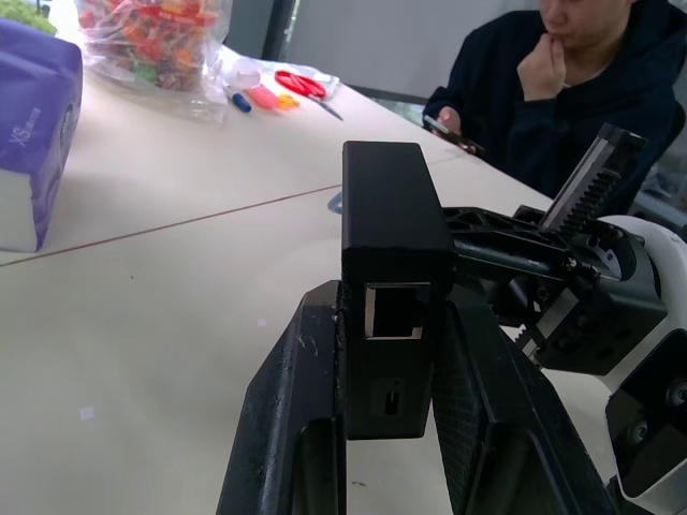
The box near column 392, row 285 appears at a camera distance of 0.076 metres.
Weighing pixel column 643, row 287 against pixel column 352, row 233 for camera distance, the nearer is pixel column 352, row 233.
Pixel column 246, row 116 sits 0.439 metres from the camera.
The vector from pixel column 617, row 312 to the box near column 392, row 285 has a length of 0.087 metres.
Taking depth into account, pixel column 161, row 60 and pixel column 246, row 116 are 0.093 metres apart.
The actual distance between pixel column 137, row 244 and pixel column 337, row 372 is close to 0.202 metres.
